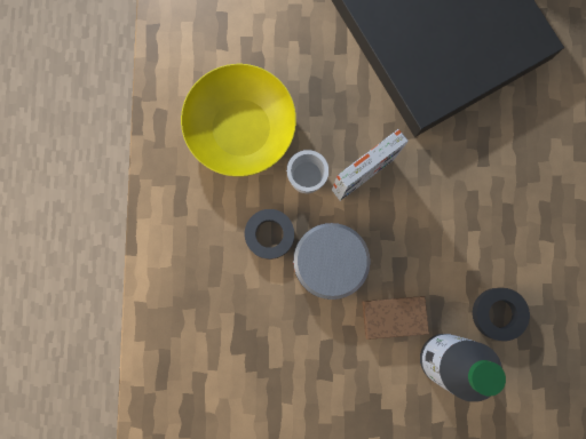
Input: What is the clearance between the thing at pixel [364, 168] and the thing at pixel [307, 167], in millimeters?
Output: Around 10 mm.
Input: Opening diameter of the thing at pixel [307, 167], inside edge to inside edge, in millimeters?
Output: Around 38 mm.
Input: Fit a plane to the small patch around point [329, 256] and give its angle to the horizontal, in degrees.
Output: Around 0°.
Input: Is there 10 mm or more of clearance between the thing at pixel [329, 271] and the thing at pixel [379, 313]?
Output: Yes.
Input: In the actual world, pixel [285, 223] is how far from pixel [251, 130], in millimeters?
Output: Around 120 mm.
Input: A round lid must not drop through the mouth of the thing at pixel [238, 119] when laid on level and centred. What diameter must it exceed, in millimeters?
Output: Around 127 mm.
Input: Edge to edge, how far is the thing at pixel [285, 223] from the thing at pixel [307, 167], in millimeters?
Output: Around 31 mm.
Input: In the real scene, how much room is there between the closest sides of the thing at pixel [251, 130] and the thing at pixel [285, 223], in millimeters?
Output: Around 42 mm.
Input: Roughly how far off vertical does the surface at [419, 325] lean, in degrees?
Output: Around 90°.
